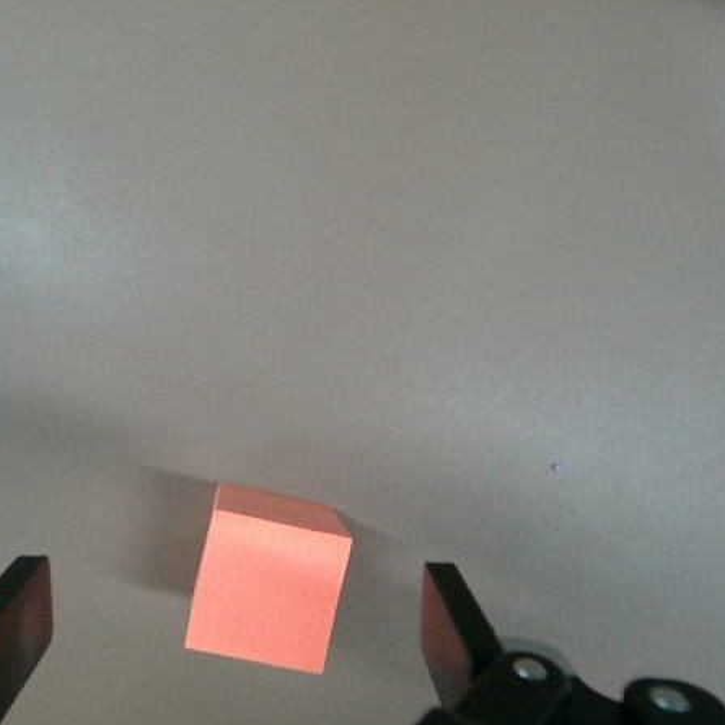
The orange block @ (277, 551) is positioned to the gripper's right.
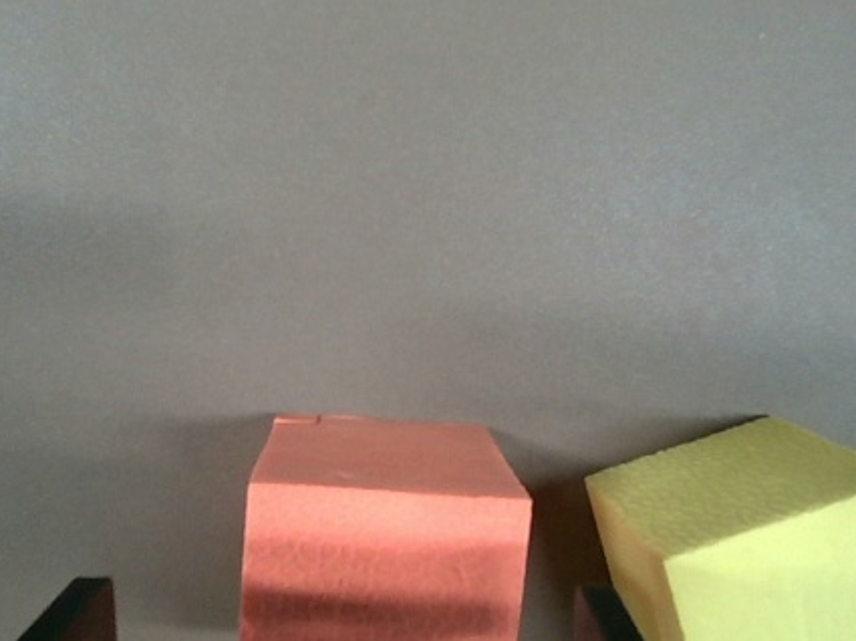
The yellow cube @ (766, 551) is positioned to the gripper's right.
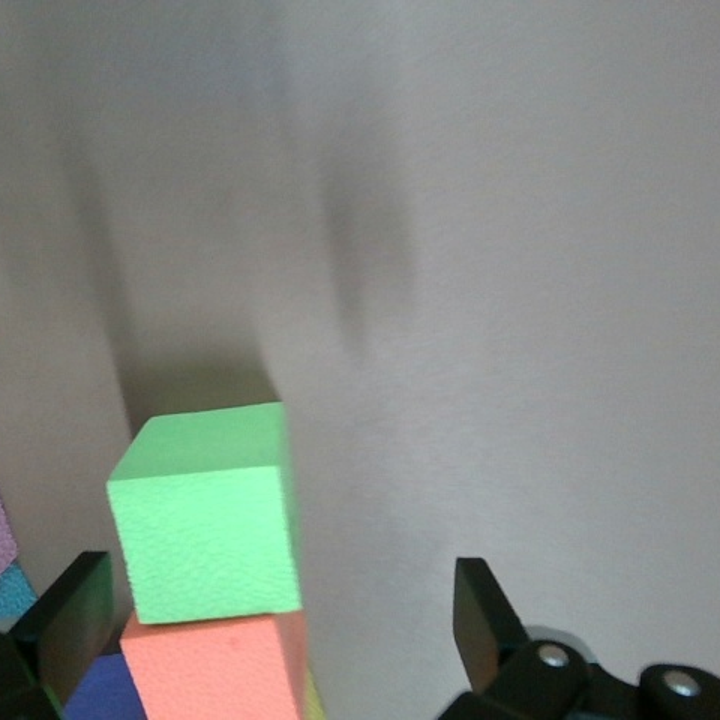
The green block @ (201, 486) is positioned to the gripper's left.
